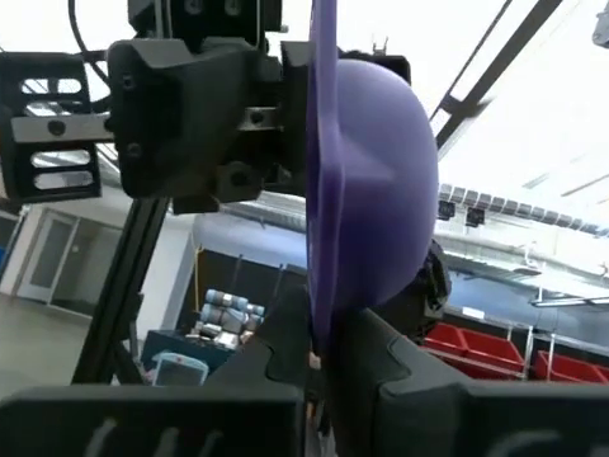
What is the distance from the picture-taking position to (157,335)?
7.751ft

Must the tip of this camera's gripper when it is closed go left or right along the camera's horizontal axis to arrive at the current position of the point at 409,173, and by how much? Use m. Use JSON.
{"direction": "right", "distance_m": 0.019}

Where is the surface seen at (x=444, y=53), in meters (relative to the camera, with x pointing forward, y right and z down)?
(2.667, 0.872, -1.096)

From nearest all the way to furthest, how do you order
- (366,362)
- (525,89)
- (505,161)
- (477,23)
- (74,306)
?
(366,362) → (477,23) → (525,89) → (505,161) → (74,306)

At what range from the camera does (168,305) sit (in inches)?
174.82

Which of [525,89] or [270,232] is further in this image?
[270,232]

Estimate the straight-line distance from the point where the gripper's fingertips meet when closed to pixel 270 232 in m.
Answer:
4.713

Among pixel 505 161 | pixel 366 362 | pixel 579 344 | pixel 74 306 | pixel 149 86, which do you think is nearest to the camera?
pixel 366 362

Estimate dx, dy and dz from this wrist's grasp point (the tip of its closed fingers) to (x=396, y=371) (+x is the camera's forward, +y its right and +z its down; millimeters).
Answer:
(-46, 13, 2)

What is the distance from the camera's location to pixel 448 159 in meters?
3.789

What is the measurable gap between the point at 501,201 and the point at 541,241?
83.3 centimetres

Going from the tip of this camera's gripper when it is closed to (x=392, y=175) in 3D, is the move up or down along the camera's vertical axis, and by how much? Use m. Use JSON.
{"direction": "up", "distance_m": 0.029}

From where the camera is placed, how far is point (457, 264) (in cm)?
444.7

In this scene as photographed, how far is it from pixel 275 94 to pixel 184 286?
181.98 inches

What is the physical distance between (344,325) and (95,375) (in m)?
0.454

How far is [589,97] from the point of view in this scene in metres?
2.761

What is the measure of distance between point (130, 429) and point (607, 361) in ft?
16.075

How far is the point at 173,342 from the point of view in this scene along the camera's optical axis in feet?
7.706

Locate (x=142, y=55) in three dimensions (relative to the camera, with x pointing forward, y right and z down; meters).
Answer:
(0.143, -0.059, -0.063)

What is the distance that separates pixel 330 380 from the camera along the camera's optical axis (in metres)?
0.084

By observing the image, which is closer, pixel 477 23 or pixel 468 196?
pixel 477 23

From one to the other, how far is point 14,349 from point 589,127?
5.103 m

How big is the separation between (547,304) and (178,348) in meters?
3.796

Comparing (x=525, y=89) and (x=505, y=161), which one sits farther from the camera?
(x=505, y=161)

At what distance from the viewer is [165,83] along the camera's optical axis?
0.487 feet

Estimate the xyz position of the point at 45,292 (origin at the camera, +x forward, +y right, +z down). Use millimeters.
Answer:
(4310, -2900, 716)

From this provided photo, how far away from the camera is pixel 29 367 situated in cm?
335.9
